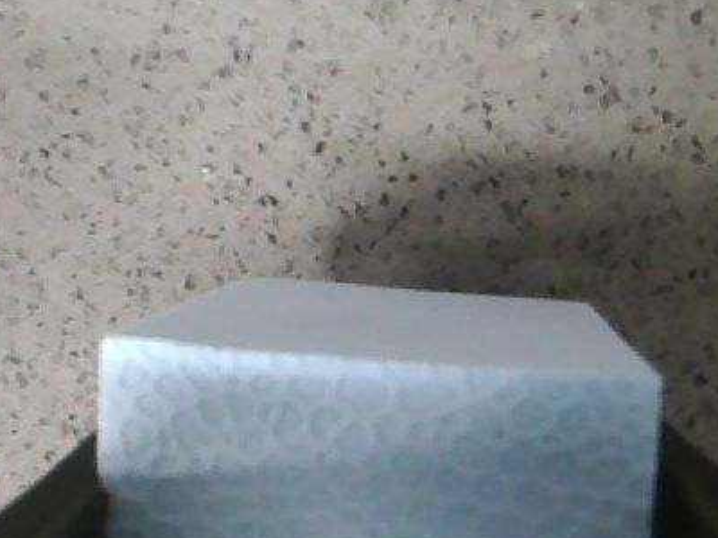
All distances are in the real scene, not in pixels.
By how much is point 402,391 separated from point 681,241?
84 millimetres

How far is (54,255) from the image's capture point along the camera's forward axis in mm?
190

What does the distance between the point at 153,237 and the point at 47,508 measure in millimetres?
100

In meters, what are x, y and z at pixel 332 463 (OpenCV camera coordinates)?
(-0.003, 0.020, 0.094)

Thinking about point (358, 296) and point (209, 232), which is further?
point (209, 232)

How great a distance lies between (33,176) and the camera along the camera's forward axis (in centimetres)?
19.1

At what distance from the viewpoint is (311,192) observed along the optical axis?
17.4 centimetres

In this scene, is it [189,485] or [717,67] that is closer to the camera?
[189,485]

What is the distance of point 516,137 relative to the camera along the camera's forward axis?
0.16m

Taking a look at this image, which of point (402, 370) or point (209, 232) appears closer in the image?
point (402, 370)

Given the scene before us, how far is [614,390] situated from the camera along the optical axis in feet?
0.29

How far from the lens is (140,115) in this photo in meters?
0.18

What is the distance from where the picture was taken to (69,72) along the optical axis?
0.614ft

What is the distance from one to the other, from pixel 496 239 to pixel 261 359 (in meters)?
0.08

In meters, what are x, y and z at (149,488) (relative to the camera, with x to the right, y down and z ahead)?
(-0.023, 0.024, 0.098)

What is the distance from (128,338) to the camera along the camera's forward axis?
0.317ft

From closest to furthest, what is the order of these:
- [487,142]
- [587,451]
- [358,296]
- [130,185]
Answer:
[587,451], [358,296], [487,142], [130,185]

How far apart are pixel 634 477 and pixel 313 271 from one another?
0.09 metres

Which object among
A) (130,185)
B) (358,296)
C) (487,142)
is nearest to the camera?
(358,296)

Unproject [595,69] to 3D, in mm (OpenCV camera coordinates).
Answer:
(43, -36, 158)

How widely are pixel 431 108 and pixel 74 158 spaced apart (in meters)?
0.08

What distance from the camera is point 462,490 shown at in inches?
3.66
